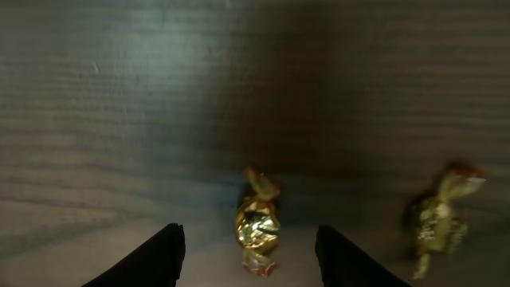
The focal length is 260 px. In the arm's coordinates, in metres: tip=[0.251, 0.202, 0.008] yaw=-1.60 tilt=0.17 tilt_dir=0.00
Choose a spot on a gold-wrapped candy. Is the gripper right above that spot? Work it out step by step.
Gold-wrapped candy: at (256, 222)
Where the gripper would land: (255, 204)
Offset right in the image ≈ 0.001 m
Offset up in the image ≈ -0.008 m
Image right, in the arm's axes = (cos(yaw), sin(yaw)) = (cos(-1.60), sin(-1.60)) = (-0.029, -1.000)
Image up, in the arm's axes = (-sin(yaw), cos(yaw)) = (1.000, -0.029)
Move = offset right * image right + offset up * image up = 0.001 * (-0.029, -1.000) + (-0.008) * (1.000, -0.029) = (-0.008, -0.001) m
Goal = tip + move = (0.251, 0.202) + (-0.008, -0.001) = (0.243, 0.201) m
Length of the move = sqrt((-0.008)^2 + (-0.001)^2) = 0.008 m
Lined up (within 0.02 m)? 0.008 < 0.02, so yes
